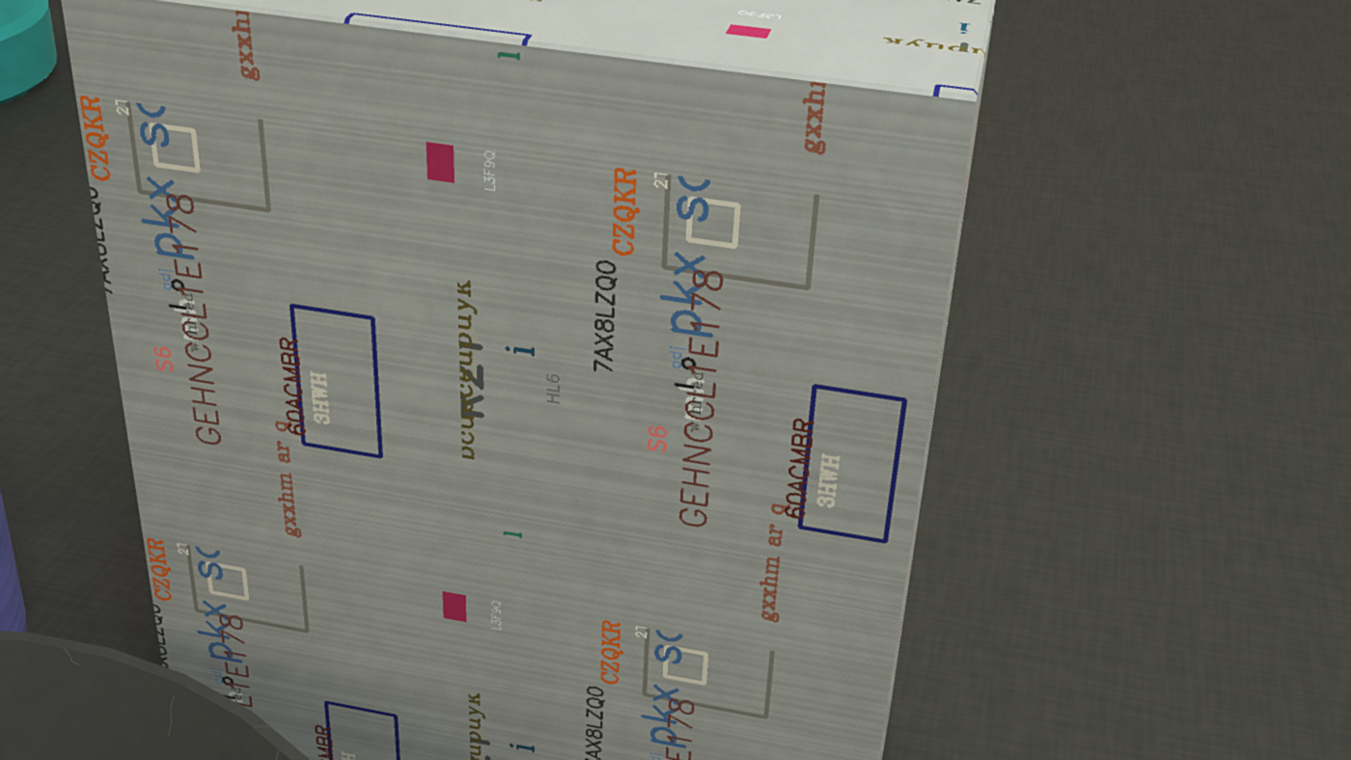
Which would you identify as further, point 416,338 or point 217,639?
point 217,639

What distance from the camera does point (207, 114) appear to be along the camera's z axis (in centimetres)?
32.6

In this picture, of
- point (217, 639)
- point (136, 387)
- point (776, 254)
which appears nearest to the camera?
point (776, 254)

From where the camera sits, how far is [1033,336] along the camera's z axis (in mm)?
628

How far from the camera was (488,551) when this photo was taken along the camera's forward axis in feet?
1.203

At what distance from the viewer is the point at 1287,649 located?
479mm

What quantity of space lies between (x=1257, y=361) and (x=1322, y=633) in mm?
158

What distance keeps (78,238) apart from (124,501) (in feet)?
0.607

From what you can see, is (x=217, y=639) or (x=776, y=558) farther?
(x=217, y=639)

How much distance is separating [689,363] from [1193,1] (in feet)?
2.430

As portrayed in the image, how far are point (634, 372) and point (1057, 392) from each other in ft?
0.975

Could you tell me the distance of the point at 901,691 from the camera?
457 millimetres

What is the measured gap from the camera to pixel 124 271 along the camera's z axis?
0.350 meters

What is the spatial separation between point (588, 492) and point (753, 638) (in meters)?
0.049

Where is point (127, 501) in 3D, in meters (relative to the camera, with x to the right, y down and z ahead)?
(-0.168, 0.037, 0.515)

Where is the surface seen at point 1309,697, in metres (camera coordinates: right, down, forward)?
(0.175, 0.088, 0.462)

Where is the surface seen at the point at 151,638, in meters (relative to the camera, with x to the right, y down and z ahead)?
(-0.144, 0.071, 0.462)

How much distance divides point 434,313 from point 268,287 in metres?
0.036

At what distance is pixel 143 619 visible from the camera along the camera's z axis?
0.468 meters

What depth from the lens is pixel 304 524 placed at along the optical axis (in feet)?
1.229

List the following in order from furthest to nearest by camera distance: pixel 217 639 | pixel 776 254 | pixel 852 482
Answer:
pixel 217 639
pixel 852 482
pixel 776 254

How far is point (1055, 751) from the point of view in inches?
17.31

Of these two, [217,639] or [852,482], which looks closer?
[852,482]
